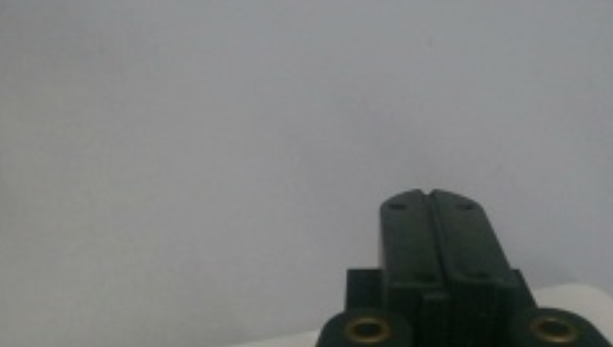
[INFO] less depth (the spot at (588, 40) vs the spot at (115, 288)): the spot at (115, 288)
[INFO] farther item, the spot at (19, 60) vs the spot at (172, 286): the spot at (19, 60)
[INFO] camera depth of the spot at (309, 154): 8.6 in
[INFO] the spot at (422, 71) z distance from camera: 9.3 in
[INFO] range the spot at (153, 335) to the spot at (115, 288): 0.9 in
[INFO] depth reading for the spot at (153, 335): 7.3 in
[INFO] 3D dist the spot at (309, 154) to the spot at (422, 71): 2.5 in
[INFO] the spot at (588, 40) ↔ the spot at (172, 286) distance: 8.0 in
